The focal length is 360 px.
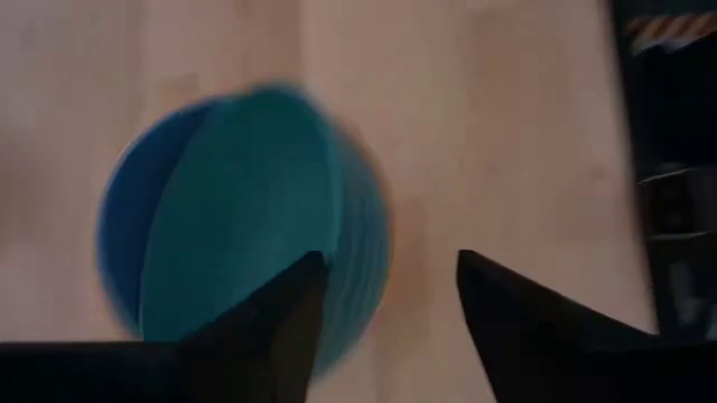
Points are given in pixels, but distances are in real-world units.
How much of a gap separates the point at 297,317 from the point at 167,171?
156 millimetres

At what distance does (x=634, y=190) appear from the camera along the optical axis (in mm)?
273

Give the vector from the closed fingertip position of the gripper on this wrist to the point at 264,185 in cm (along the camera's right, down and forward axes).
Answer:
(-6.1, -3.0, 8.4)

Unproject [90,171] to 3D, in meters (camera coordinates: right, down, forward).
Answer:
(-0.210, -0.026, 0.278)

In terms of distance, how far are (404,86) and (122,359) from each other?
281 mm

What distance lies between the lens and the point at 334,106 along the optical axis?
11.23 inches

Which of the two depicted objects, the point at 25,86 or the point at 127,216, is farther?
the point at 25,86

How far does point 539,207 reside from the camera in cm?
27.3

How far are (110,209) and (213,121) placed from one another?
0.066m

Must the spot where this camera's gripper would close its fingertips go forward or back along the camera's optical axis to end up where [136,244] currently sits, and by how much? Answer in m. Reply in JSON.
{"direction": "forward", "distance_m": 0.074}

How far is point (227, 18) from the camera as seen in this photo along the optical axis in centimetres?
29.7

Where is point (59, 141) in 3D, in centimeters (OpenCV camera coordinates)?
(-23.7, -5.0, 28.2)

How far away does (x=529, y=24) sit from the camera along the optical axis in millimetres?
295

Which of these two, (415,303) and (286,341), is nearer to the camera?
(286,341)

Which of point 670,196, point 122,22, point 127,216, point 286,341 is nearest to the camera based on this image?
point 286,341

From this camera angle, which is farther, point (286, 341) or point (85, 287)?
point (85, 287)

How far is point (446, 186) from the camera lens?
27.5 centimetres

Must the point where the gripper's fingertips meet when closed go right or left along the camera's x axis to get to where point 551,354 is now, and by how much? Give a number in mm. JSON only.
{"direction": "right", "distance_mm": 23}

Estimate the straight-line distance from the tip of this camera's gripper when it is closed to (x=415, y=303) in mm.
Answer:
165

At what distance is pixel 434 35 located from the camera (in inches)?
11.56

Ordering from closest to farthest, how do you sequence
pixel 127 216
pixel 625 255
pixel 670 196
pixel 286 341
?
pixel 286 341 → pixel 127 216 → pixel 670 196 → pixel 625 255

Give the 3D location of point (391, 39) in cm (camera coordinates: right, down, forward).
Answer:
(2.5, -13.4, 29.3)

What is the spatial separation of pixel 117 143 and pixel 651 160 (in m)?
0.407

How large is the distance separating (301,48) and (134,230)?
0.621 ft

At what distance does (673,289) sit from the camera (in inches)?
10.06

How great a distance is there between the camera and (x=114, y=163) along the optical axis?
0.916ft

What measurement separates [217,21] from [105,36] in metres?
0.093
